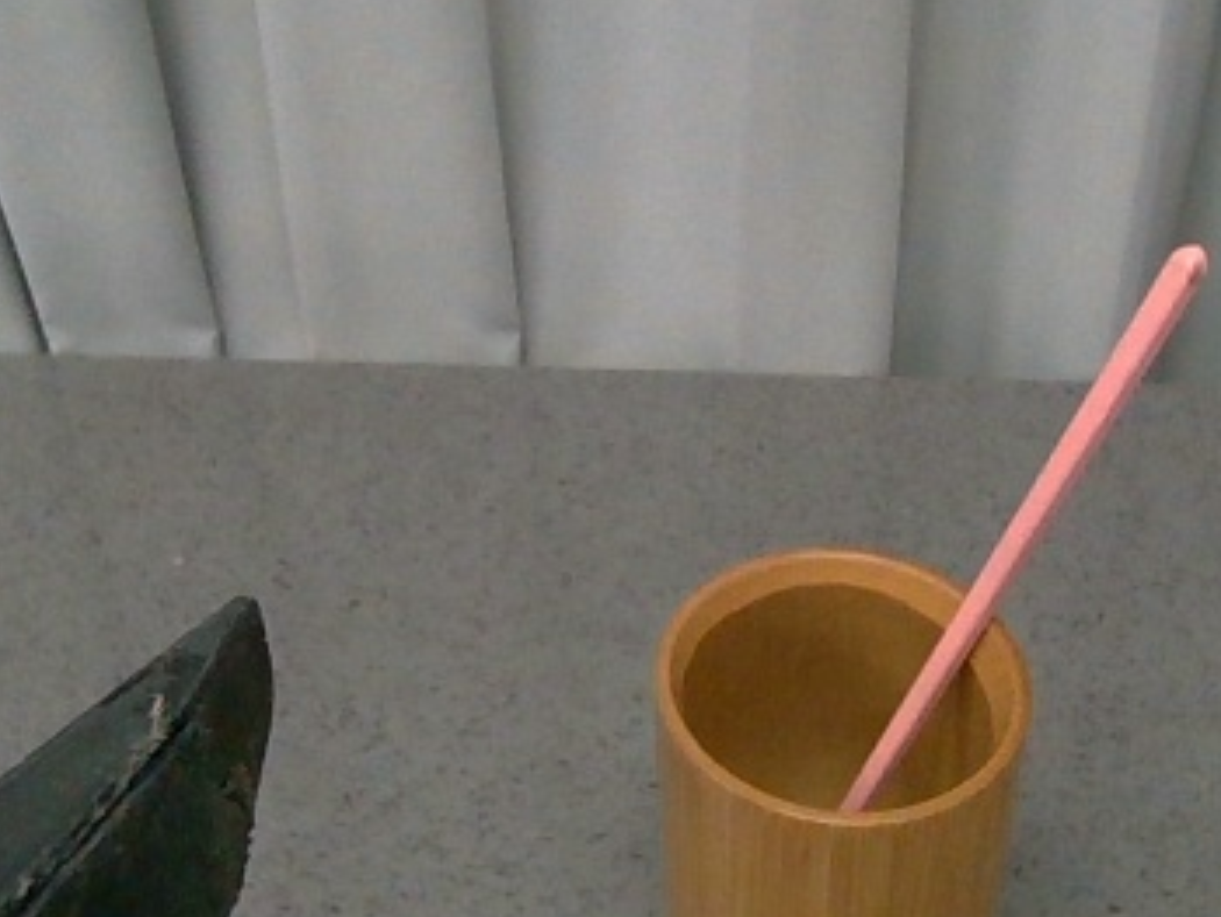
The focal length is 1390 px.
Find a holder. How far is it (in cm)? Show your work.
Location: (835, 862)
Edge pixels: (668, 847), (1006, 847)
Span in pixels = 1006 - 668 = 338 px
Actual span ≈ 7.4 cm
Depth = focal length · actual span / span in pixels = 1390 · 7.4 / 338 = 30.4 cm
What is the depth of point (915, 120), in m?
0.617
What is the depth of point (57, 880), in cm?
7.2
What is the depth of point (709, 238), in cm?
61.1
